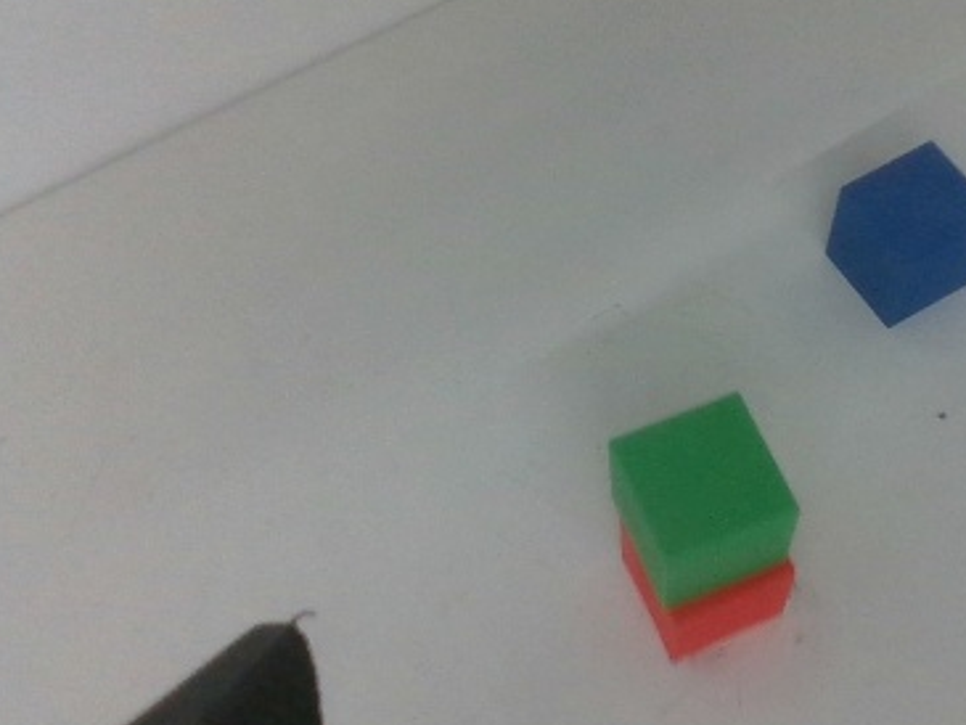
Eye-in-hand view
the green cube at <702, 480> distance along gripper axis ... 25.5 centimeters
the green cube at <702, 480> left/right from fingers ... 1.5 centimeters to the right
